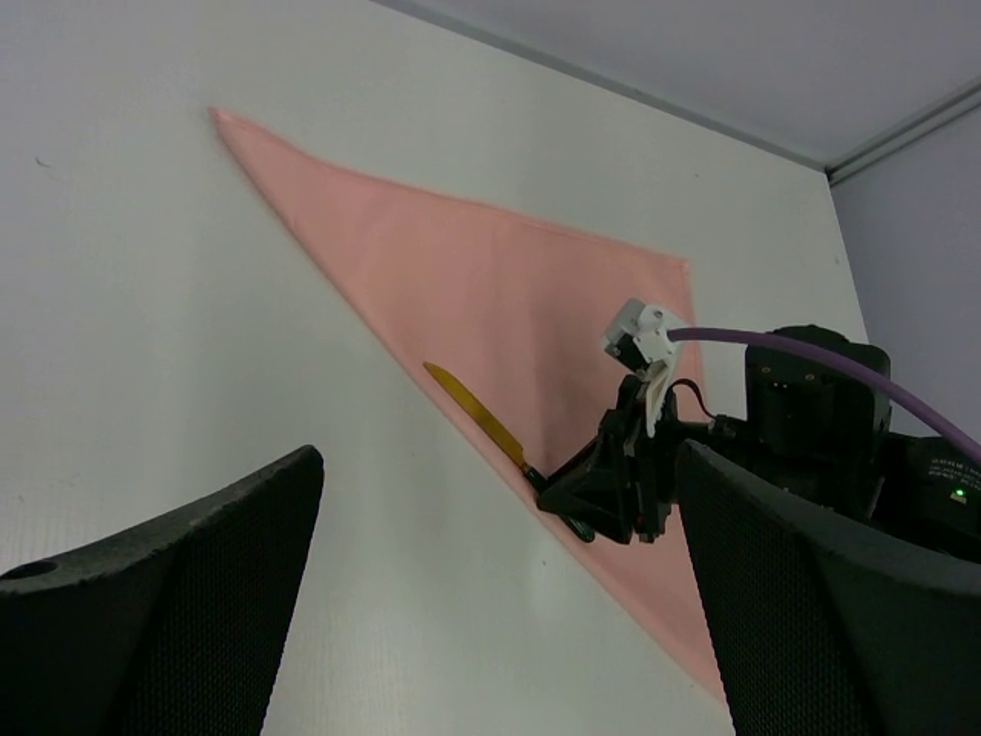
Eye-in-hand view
Q: Fingertips: closer than 0.9 m to the pink fabric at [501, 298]? (Y/N)
A: Y
Q: distance left right from fingers to the knife? Answer in a sentence.
A: With respect to the gripper tips, the lateral displacement of the knife is 0.022 m to the left.
Q: Please tell me the depth of the knife as seen from the camera. Answer in a sentence.
A: Looking through the camera, the knife is about 0.473 m away.
